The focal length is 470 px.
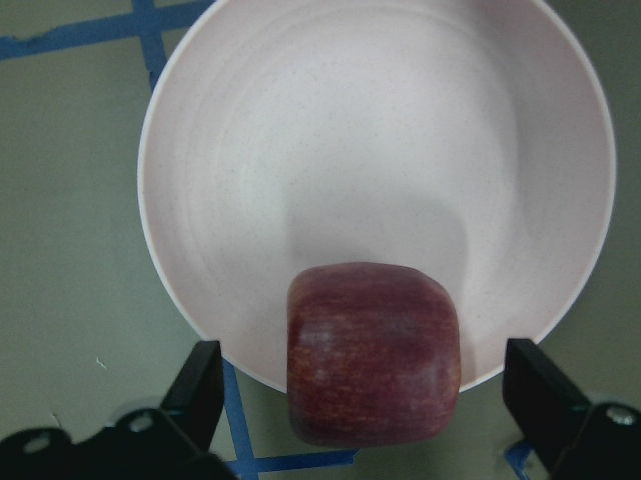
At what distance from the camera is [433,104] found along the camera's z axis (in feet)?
0.678

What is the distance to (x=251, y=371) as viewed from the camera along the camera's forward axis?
0.708 feet

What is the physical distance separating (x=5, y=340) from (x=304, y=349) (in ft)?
0.618

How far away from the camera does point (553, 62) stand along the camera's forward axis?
0.608 feet

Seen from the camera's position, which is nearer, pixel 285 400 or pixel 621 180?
pixel 621 180

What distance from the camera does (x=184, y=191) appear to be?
212mm

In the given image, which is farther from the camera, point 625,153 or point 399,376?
point 625,153

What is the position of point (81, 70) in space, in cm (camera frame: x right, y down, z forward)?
(-11.1, -7.6, 21.1)

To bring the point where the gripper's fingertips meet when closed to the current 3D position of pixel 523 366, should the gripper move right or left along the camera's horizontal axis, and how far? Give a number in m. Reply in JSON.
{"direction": "right", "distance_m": 0.042}

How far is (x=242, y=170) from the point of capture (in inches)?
8.48

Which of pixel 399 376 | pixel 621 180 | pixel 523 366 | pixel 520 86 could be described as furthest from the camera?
pixel 621 180

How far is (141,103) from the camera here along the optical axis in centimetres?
21.4

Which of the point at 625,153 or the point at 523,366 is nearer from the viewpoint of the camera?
the point at 523,366

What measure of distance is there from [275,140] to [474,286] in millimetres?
117

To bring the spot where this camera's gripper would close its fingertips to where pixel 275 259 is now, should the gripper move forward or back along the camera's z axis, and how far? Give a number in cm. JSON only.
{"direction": "forward", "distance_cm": 6.8}

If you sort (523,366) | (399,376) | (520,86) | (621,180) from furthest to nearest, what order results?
1. (621,180)
2. (520,86)
3. (399,376)
4. (523,366)

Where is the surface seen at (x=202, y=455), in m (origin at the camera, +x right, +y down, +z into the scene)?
(-0.022, 0.037, 0.080)

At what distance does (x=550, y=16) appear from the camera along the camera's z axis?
0.177 m

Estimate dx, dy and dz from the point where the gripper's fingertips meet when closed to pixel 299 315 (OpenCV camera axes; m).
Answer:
(-0.021, -0.011, 0.006)

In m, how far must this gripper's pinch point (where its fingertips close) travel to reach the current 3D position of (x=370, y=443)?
0.036

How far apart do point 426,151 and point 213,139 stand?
0.095 m

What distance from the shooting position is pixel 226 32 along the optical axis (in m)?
0.187

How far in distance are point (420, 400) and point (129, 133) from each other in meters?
0.172

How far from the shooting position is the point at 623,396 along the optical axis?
0.248 m

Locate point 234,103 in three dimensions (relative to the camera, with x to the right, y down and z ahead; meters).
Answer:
(-0.041, -0.059, 0.204)

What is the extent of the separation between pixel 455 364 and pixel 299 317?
5.7cm

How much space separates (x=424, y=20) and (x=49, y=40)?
0.539 ft
